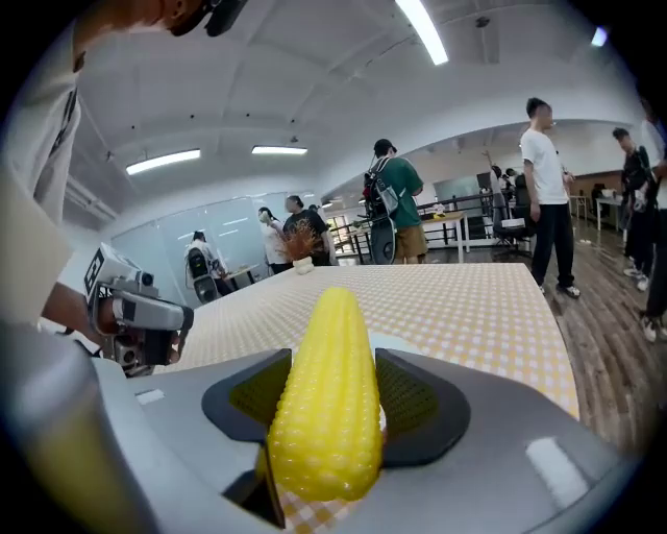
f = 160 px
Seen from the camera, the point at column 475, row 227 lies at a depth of 2.57 m.
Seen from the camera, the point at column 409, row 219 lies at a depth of 1.26 m.
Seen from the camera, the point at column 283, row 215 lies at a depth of 3.96 m.
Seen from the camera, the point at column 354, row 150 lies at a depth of 3.31 m.
